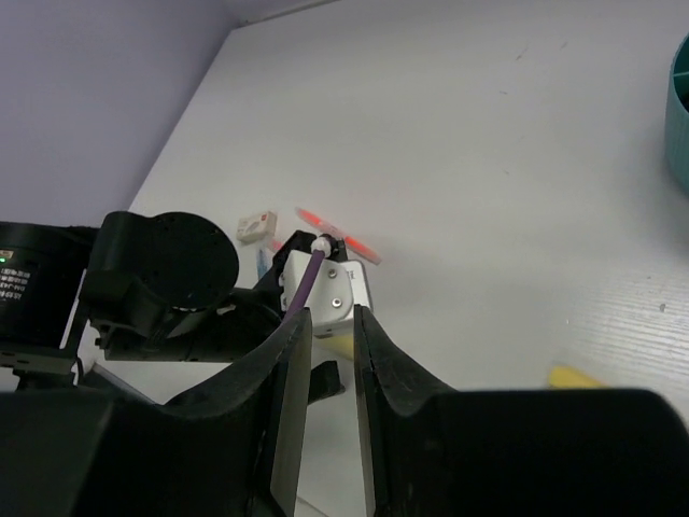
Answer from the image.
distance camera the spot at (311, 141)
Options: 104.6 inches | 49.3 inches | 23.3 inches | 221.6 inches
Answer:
23.3 inches
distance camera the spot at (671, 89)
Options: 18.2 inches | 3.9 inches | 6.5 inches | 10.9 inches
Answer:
10.9 inches
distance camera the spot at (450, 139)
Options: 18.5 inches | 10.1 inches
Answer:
18.5 inches
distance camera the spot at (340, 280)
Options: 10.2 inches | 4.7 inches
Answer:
10.2 inches
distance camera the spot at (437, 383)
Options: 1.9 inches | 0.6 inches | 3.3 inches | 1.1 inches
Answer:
3.3 inches
